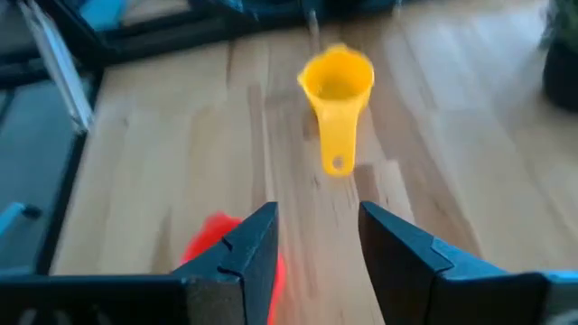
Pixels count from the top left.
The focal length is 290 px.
Query: Lining up with the yellow cup — what's the left/right and up/down move for the gripper? Use a full sentence.
Result: You point straight at the yellow cup after moving 35mm right and 32mm up.
Query: Estimate how much forward motion is left before the fingertips draw level with the yellow cup. Use a full sentence.
Result: Projected onto the approach axis, the distance from the fingertips to the yellow cup comes to 244mm.
